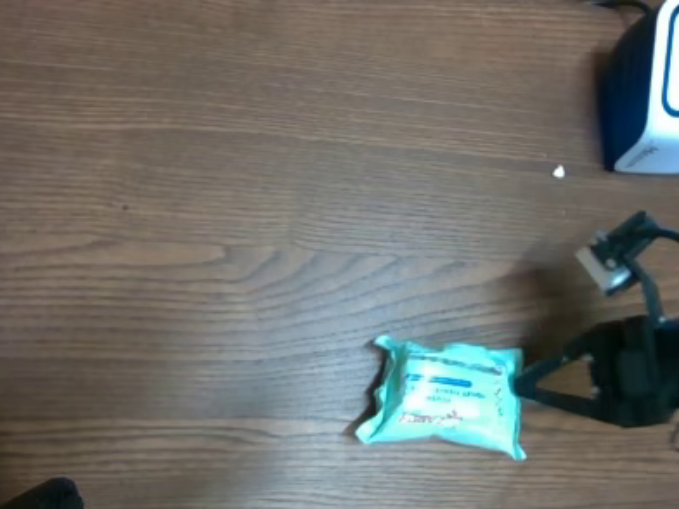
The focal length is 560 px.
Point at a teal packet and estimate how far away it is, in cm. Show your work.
Pixel: (447, 399)
Edge pixels: (378, 389), (521, 405)
Span in pixels = √((521 − 378)² + (405 − 389)²) = 144 px
Actual span ≈ 10.6 cm
Distance from the camera = focal length × actual span / span in pixels = 560 × 10.6 / 144 = 41.2 cm
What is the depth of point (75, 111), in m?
0.398
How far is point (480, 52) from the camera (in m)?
0.484
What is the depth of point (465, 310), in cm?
44.6
